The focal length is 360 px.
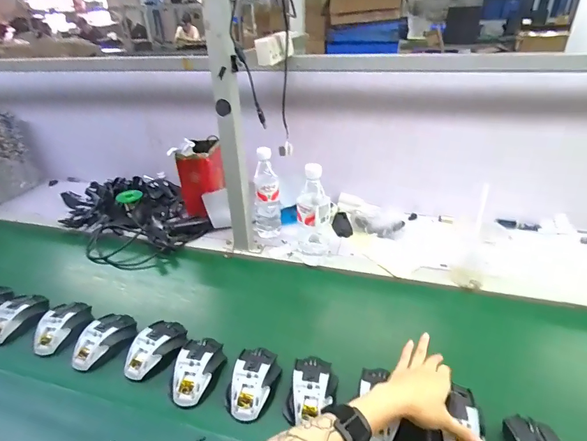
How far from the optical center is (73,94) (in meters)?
1.290

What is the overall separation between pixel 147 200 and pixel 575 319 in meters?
1.077

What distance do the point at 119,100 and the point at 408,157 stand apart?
3.549 ft

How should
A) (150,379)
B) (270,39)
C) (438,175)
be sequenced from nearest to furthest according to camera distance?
(150,379) → (270,39) → (438,175)

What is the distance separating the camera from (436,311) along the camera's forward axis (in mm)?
876

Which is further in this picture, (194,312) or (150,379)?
(194,312)

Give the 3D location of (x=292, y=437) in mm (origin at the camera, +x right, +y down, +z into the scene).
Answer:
(-1, 216, 362)

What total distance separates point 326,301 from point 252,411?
426mm

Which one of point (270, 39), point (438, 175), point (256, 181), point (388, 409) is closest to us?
point (388, 409)

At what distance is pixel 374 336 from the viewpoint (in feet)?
2.951

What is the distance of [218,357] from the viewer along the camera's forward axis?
59.2 centimetres

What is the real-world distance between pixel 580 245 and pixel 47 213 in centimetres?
150.7

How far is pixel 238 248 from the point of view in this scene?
34.17 inches

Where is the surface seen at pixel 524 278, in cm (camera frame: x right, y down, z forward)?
(48.2, 12.1, 77.4)

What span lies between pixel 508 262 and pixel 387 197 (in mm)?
327

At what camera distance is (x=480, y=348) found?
82.5 centimetres

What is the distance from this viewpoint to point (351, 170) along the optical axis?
99.2 centimetres

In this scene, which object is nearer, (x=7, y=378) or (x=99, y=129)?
(x=7, y=378)

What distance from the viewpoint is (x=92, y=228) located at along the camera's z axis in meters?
0.996

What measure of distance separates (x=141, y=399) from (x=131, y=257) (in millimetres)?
436

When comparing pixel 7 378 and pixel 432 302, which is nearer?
pixel 7 378

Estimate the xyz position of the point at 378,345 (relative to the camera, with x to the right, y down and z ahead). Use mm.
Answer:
(205, 303, 889)

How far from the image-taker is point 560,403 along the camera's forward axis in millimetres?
714
